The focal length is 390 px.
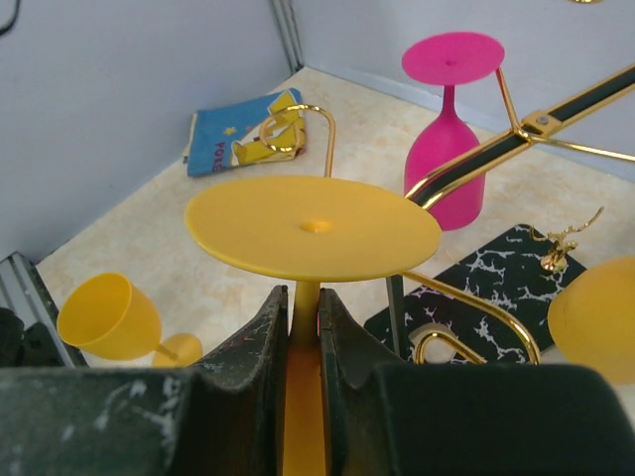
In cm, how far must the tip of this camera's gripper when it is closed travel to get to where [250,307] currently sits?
41.7

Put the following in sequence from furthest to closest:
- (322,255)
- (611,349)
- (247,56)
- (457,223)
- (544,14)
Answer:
1. (247,56)
2. (544,14)
3. (457,223)
4. (611,349)
5. (322,255)

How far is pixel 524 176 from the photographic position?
1.908 feet

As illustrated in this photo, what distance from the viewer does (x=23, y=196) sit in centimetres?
70.0

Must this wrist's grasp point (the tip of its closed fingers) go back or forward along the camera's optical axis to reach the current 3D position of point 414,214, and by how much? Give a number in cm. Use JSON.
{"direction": "back", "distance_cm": 2.7}

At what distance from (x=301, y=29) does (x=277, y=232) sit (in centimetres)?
91.1

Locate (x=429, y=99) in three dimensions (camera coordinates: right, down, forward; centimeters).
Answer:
(21.2, -26.8, 73.3)

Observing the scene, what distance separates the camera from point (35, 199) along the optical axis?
28.14 inches

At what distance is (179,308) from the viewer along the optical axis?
57.5cm

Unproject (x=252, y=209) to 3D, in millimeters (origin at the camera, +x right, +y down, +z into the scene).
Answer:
(-20, -10, 118)

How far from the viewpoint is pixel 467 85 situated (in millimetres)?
664

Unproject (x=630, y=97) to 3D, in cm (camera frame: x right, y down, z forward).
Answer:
(40.6, -18.6, 49.8)

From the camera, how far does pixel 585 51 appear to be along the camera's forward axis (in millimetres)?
500

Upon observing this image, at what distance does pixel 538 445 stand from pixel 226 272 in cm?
58.7

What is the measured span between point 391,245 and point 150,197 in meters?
0.73

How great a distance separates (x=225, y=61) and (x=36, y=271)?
1.841 feet

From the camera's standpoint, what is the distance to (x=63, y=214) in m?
0.76

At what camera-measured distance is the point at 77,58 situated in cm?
65.4

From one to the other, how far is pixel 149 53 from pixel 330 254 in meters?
0.79

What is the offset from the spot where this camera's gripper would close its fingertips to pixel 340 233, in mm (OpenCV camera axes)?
(10, -22, -38)

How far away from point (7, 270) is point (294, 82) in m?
0.68

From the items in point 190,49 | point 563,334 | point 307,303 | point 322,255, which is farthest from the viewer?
point 190,49

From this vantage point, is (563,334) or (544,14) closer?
(563,334)

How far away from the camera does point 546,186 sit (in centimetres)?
56.0

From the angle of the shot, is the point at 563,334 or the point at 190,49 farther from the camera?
the point at 190,49

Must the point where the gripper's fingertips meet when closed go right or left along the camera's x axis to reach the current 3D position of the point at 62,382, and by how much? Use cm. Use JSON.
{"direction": "left", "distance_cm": 1.8}

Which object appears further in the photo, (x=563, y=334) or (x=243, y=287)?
(x=243, y=287)
